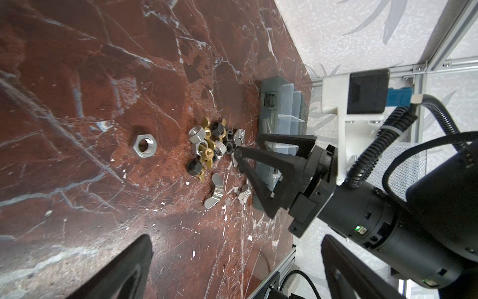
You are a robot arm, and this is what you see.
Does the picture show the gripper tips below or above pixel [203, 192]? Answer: Below
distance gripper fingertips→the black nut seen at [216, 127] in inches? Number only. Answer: 8.0
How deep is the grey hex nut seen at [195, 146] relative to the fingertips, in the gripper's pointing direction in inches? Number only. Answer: 6.1
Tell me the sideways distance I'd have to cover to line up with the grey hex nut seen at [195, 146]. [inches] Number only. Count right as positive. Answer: -2.4
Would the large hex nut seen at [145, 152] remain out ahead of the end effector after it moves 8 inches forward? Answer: No
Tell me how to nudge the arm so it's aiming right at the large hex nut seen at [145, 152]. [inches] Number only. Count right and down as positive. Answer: (-4.1, +0.0)
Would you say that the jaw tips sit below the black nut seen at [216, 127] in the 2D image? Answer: Yes
